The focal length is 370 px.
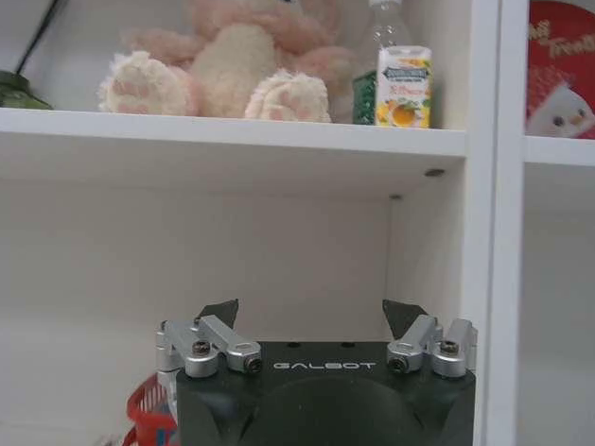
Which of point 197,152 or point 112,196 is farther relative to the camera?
point 112,196

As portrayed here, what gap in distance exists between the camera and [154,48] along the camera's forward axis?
0.391 metres

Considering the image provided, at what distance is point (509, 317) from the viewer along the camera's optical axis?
23.6 centimetres

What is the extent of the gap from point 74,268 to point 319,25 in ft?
1.440

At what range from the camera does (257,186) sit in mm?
418

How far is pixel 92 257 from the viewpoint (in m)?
0.487

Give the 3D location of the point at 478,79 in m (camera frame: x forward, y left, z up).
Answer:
(0.248, -0.121, 0.096)

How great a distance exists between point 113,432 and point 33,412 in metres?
0.110

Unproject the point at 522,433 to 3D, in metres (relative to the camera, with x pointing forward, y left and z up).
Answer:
(0.455, -0.278, -0.260)

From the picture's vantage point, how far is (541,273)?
1.538 ft

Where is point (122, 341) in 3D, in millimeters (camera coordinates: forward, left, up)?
(477, 228, -155)

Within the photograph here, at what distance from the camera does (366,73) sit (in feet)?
1.154

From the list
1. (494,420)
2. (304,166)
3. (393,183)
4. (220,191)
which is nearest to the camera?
(494,420)

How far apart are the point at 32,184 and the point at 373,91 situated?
0.463 meters

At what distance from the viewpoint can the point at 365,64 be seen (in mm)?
356

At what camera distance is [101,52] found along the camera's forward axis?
19.95 inches

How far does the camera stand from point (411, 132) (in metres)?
0.246

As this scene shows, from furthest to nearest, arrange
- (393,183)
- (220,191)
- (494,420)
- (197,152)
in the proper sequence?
(220,191) → (393,183) → (197,152) → (494,420)

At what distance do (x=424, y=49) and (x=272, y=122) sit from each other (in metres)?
0.140

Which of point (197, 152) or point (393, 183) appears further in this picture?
point (393, 183)

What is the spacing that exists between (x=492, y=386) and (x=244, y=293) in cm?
31.1

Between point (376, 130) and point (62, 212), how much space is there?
0.446m

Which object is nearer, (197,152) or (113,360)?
(197,152)
